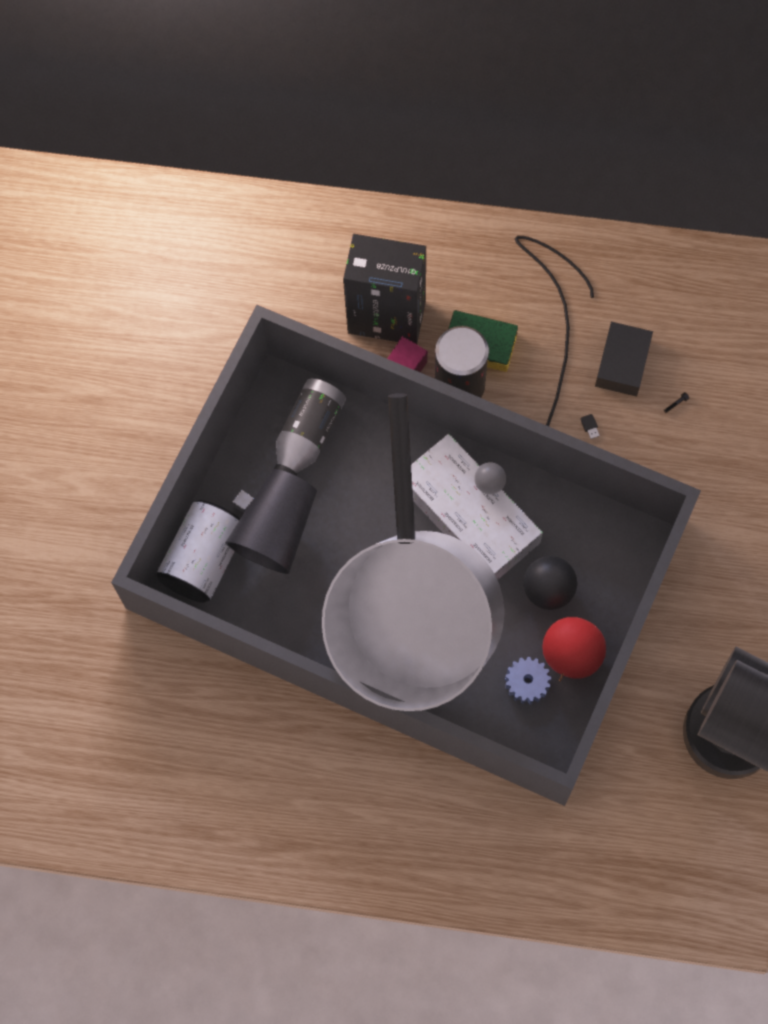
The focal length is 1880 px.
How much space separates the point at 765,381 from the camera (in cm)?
244.5

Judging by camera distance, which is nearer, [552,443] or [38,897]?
[552,443]

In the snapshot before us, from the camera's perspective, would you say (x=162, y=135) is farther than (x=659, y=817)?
Yes

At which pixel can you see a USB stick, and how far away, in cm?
(590, 426), 242.0 cm

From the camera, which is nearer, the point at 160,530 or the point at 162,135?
the point at 160,530

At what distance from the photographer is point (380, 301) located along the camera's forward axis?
2358 mm

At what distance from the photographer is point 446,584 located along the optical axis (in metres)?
2.256

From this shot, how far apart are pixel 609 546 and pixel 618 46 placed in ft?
2.078

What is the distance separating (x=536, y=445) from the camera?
2340 mm

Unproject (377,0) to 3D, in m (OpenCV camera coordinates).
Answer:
(-0.008, -0.642, 2.353)

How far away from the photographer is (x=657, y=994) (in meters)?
3.110

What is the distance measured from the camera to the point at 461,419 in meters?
2.372

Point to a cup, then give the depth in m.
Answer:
(274, 522), 2.276 m

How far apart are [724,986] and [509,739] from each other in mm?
1043

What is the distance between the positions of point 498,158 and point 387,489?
579mm

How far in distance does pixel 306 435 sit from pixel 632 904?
0.702 meters

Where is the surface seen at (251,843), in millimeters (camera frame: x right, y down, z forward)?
(-160, 401, 2268)

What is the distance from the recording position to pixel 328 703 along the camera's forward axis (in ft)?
7.614

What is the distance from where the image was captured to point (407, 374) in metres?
2.327
